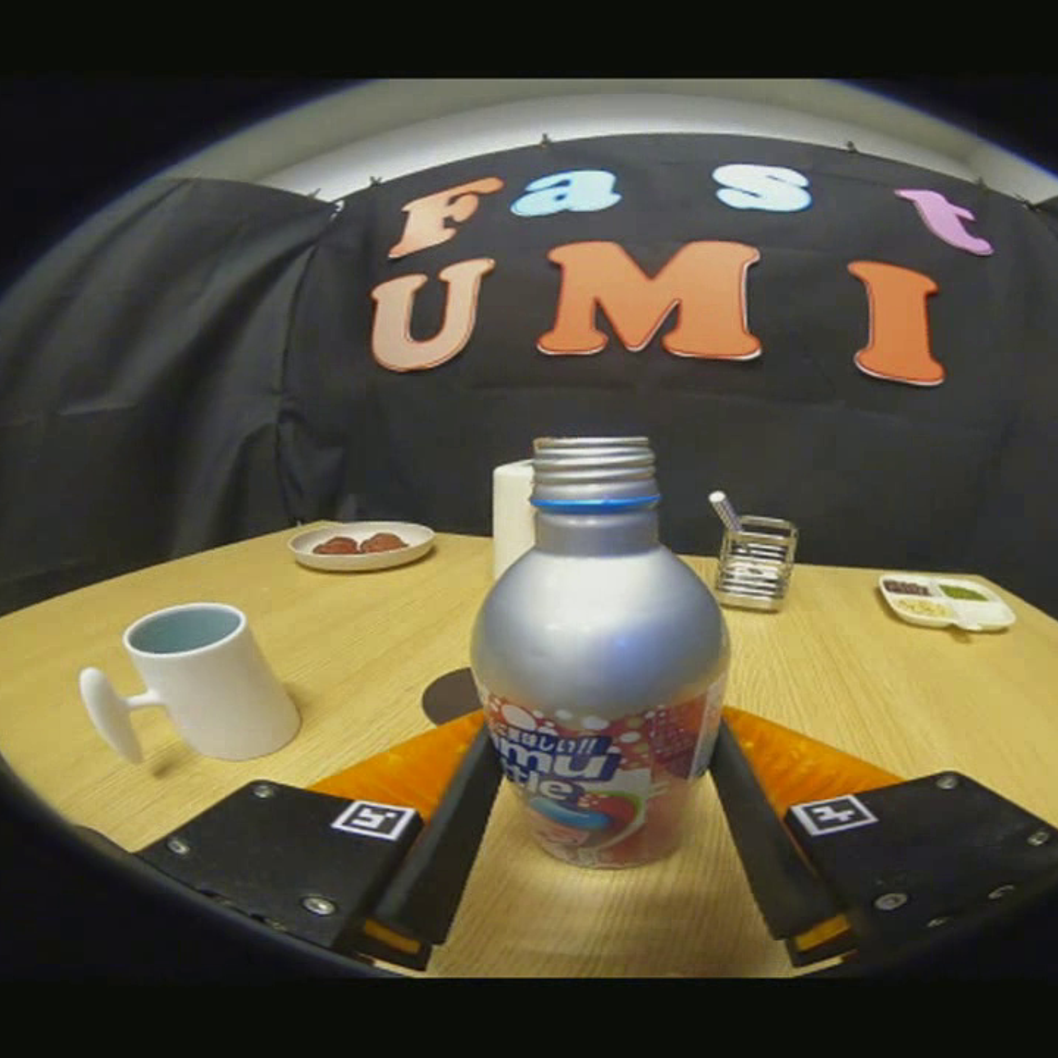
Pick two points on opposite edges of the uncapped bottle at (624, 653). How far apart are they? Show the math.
Physical size ≈ 6.0 cm
Edge pixels: (470, 653), (729, 653)
Apparent size = 729 - 470 = 259 px
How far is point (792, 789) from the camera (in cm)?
8.7
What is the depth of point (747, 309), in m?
0.719
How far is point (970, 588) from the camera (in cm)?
49.5
